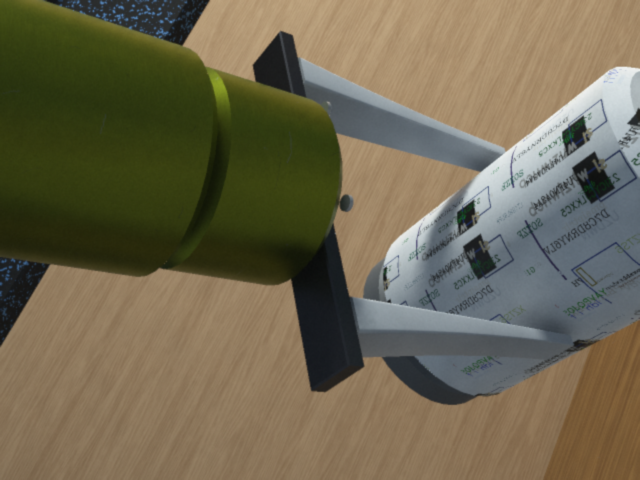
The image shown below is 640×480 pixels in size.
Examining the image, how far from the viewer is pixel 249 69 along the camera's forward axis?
1.59 meters

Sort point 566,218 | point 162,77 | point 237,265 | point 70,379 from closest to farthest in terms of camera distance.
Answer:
point 162,77
point 237,265
point 566,218
point 70,379

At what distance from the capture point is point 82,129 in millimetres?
187

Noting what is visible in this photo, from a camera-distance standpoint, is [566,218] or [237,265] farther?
[566,218]

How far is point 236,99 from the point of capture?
0.720 ft

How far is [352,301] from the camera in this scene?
23.5 cm

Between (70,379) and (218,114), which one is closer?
(218,114)

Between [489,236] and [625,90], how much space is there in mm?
66

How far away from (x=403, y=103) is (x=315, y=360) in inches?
52.57

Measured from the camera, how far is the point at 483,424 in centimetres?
130.1

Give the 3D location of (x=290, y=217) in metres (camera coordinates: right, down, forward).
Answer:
(-0.008, -0.006, 0.225)

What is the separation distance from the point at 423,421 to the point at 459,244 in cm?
104.9

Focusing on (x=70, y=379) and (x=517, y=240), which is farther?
(x=70, y=379)

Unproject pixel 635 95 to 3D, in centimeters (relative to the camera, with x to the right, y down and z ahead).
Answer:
(10.2, -4.7, 27.0)

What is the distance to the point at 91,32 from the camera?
198mm

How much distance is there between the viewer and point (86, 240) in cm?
20.1

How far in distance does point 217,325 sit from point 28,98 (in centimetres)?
123.8

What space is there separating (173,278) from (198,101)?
1258 mm

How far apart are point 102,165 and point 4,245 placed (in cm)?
3.1

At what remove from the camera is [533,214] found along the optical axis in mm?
282

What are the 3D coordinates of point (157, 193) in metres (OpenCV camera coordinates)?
(-0.039, -0.011, 0.200)

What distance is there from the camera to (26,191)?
185mm

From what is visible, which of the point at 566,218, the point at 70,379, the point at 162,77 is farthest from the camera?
the point at 70,379
